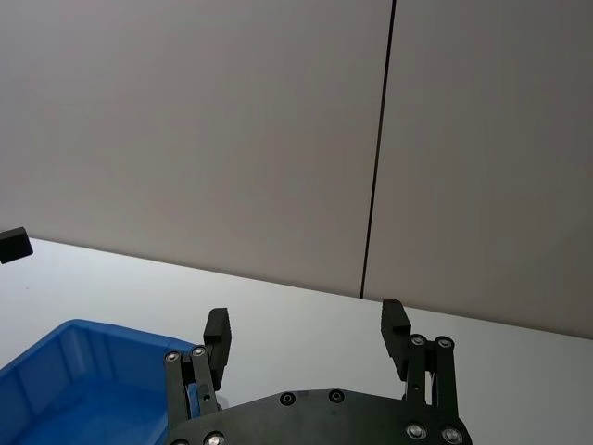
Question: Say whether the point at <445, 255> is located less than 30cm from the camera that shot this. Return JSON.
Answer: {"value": false}

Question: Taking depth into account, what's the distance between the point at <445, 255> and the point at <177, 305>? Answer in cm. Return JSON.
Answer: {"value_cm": 38.9}

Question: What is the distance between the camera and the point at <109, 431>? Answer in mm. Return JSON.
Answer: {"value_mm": 348}

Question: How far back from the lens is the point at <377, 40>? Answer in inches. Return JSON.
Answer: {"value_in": 17.1}

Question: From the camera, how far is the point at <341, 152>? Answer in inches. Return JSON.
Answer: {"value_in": 19.6}

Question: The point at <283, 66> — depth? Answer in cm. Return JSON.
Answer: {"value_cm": 47.8}

